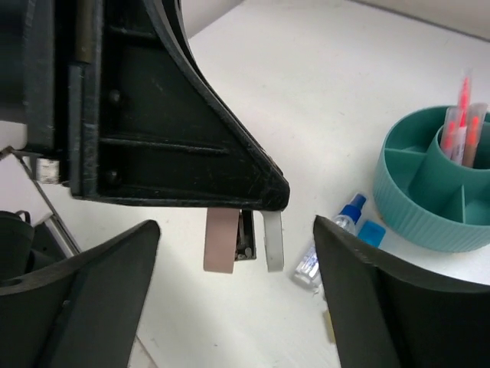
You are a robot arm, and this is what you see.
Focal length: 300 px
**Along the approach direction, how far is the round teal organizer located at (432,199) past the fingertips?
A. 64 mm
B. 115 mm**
B. 115 mm

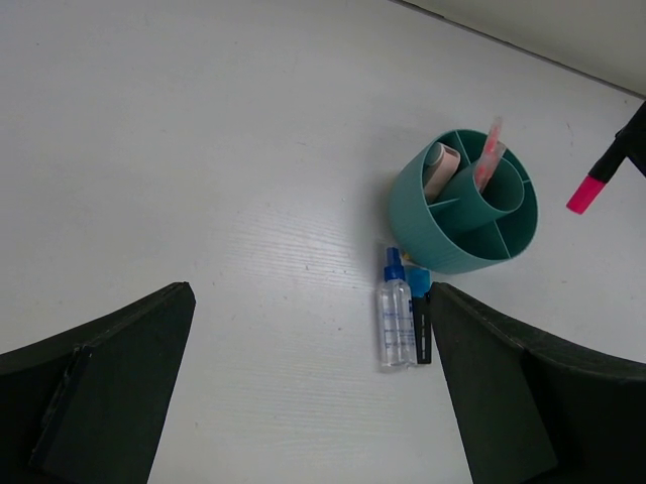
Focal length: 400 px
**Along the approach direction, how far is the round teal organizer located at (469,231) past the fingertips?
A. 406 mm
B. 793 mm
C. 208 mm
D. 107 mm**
C. 208 mm

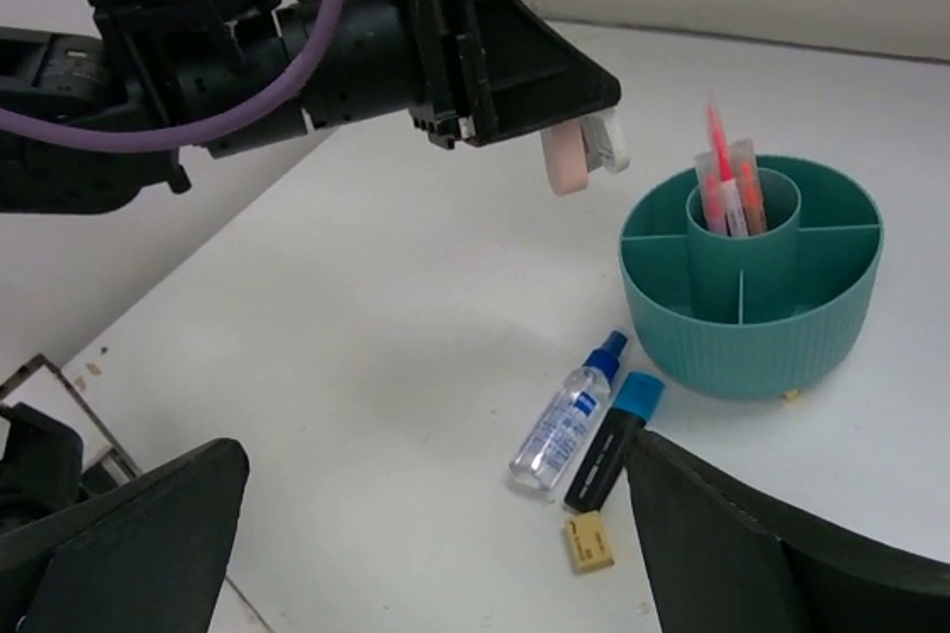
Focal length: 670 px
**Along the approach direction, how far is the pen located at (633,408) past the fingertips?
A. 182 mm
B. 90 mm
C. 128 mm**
A. 182 mm

